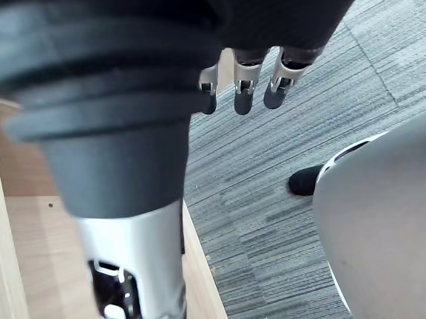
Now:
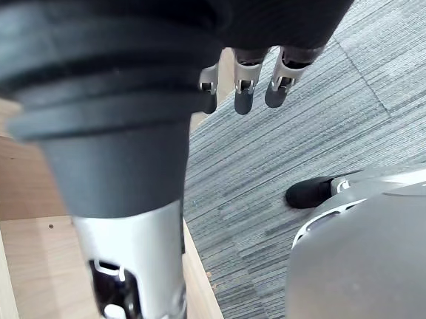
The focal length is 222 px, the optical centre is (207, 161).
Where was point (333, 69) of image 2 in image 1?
[342, 55]
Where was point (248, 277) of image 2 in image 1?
[247, 261]
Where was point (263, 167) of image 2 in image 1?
[267, 154]
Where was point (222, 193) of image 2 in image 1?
[224, 179]
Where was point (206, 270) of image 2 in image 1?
[206, 254]
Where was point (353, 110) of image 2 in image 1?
[360, 98]
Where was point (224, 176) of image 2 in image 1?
[227, 161]
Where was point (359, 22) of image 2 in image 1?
[370, 9]
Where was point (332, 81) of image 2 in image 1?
[341, 68]
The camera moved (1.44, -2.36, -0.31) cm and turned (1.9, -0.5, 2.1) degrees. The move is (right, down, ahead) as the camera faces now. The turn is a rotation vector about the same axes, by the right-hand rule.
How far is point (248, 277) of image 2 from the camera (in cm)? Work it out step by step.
In image 1: (247, 261)
Lens distortion: small
With the camera's turn undone = (247, 261) rotated by (-1.9, 0.5, -2.1) degrees = (253, 269)
Shift in y = 269 - 277 = -8 px, too small to triangulate
Estimated depth: about 60.1 cm
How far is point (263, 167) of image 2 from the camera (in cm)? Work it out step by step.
In image 1: (267, 154)
Lens distortion: small
With the camera's turn undone = (267, 154) rotated by (-1.9, 0.5, -2.1) degrees = (269, 159)
Shift in y = 159 - 167 = -8 px, too small to triangulate
Estimated depth: about 61.7 cm
